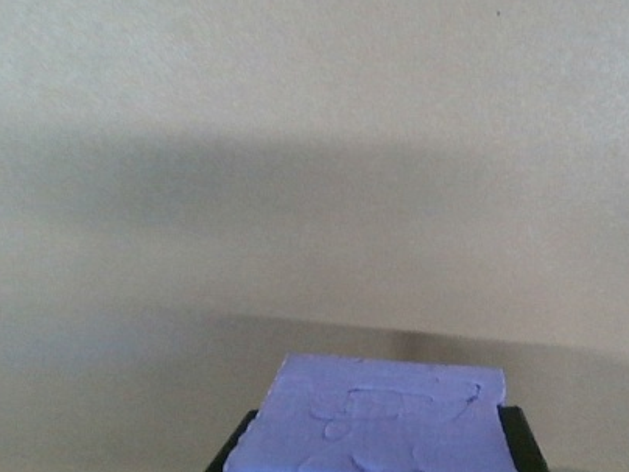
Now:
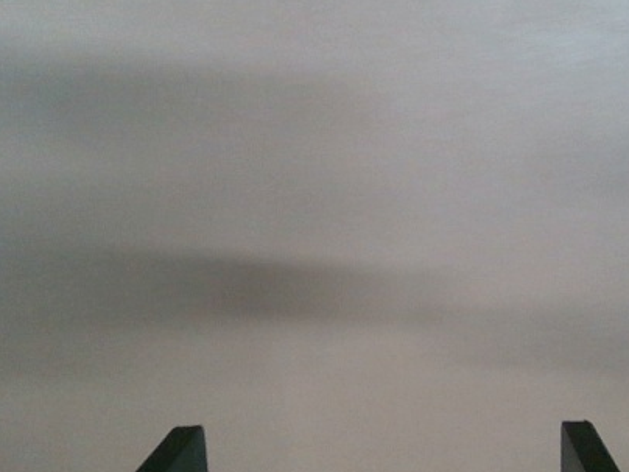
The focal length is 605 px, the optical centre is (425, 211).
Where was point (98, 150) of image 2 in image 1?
[437, 248]
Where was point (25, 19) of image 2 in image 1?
[370, 98]
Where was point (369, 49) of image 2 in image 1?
out of view
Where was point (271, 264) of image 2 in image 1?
out of view
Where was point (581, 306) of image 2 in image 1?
out of view
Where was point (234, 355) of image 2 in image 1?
out of view
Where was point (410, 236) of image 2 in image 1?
out of view
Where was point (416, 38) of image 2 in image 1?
out of view
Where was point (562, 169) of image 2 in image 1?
out of view
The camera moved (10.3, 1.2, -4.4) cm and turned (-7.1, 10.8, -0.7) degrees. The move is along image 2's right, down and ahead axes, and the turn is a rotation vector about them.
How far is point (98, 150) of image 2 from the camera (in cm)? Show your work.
In image 1: (437, 248)
Lens distortion: small
With the camera's turn undone = (437, 248) rotated by (7.1, -10.8, 0.7) degrees = (322, 172)
Parallax in x = 322 - 98 = 224 px
Pixels from centre = 322 - 425 = -103 px
Depth = (focal length * move right - pixels from centre * move ahead) / parallax = (605 * 10.3 - (-103) * (-4.4)) / 224 = (6231.5 - 453.2) / 224 = 5778.3 / 224 = 25.8 cm
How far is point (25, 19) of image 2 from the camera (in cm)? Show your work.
In image 1: (370, 98)
Lens distortion: small
With the camera's turn undone = (370, 98) rotated by (7.1, -10.8, 0.7) degrees = (250, 11)
Parallax in x = 250 - 25 = 225 px
Pixels from centre = 250 - 425 = -175 px
Depth = (focal length * move right - pixels from centre * move ahead) / parallax = (605 * 10.3 - (-175) * (-4.4)) / 225 = (6231.5 - 770) / 225 = 5461.5 / 225 = 24.3 cm
